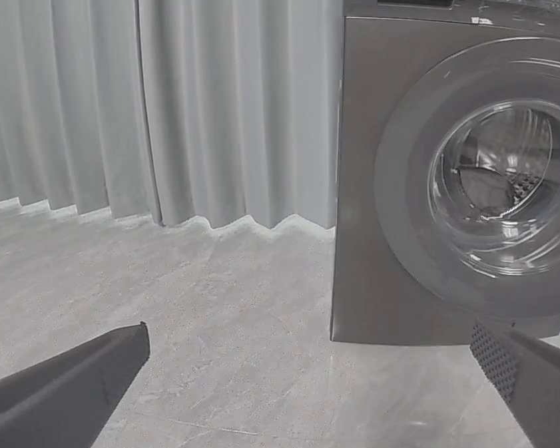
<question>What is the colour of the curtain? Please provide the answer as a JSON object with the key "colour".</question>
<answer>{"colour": "grey"}</answer>
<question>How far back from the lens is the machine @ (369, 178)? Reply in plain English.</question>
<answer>23.4 inches or so.</answer>
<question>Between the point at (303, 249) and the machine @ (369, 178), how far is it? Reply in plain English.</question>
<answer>24.6 inches</answer>
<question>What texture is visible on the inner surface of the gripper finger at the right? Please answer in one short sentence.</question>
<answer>The inner surface has a fine, regular pattern of small raised bumps.</answer>
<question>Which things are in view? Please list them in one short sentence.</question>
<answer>The view contains a front-loading washing machine, a pleated curtain, a floor and two gripper fingers.</answer>
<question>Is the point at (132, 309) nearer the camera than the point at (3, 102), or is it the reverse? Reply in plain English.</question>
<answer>The point at (132, 309) is closer to the camera.</answer>
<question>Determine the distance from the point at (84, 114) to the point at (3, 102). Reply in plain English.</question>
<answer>16.9 inches</answer>
